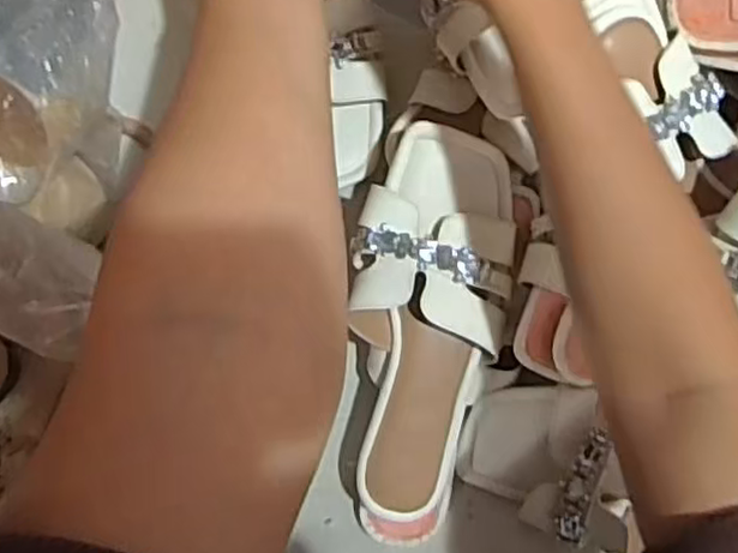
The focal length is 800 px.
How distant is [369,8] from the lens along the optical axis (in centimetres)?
55.3

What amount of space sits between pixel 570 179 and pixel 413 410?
0.201 meters

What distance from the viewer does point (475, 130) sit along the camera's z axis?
0.495m

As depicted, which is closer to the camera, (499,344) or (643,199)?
(643,199)

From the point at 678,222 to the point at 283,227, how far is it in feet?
0.607

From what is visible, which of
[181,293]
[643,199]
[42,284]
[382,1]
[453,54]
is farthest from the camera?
[382,1]

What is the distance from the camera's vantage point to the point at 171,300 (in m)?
0.224

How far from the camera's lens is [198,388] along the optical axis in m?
0.210

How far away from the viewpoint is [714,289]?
0.338m

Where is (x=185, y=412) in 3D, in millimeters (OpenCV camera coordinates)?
(-46, 34, 206)

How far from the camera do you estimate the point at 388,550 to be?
0.532 metres

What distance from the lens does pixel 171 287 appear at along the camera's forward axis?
227mm

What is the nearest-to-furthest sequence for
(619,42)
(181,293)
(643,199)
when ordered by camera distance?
(181,293) → (643,199) → (619,42)

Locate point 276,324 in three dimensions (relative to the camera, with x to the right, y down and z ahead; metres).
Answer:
(-0.026, 0.014, 0.232)

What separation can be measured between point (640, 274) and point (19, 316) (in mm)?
247

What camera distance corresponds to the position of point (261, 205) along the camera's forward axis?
25.4 cm

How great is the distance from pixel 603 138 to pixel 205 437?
22.7cm

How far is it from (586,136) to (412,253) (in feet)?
0.467

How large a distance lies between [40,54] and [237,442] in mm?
310

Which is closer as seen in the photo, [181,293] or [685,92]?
[181,293]

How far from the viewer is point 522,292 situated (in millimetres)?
481

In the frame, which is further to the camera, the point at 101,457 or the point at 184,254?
the point at 184,254

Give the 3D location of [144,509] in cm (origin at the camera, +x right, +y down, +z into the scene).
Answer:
(-5.2, 5.4, 19.1)
